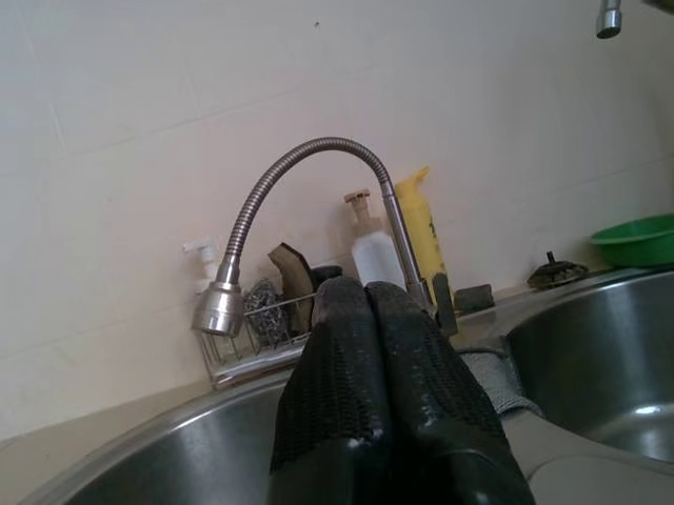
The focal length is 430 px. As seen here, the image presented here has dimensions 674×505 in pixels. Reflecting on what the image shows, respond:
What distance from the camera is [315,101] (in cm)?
57.7

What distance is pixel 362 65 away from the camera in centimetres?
57.8

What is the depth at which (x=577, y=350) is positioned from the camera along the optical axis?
481mm

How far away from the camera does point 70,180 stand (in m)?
0.56

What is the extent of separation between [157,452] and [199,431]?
0.04 meters

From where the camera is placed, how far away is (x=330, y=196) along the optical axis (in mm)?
578

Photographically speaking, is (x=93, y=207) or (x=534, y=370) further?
(x=93, y=207)

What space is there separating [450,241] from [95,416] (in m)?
0.52

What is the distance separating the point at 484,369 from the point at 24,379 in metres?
0.58

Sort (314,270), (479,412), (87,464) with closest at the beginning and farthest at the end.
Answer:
(479,412) < (87,464) < (314,270)

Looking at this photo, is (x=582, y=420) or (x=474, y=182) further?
(x=474, y=182)

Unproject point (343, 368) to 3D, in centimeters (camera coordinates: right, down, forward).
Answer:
(0.1, 1.7, 6.2)

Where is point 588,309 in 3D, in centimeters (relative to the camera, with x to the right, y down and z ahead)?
(28.8, 6.7, 49.4)

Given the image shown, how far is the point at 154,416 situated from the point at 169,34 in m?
0.48

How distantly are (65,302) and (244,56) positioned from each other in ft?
1.32

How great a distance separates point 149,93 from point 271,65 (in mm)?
165

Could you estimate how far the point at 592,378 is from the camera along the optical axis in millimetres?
475

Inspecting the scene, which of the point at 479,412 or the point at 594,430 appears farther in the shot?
the point at 594,430

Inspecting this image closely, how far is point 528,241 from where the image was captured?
0.60m

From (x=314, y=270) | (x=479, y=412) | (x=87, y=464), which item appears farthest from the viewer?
(x=314, y=270)

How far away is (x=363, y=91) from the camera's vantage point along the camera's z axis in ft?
1.90

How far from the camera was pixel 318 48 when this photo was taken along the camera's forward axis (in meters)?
0.57

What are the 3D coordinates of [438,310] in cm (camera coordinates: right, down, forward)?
(10.4, 6.2, 45.1)
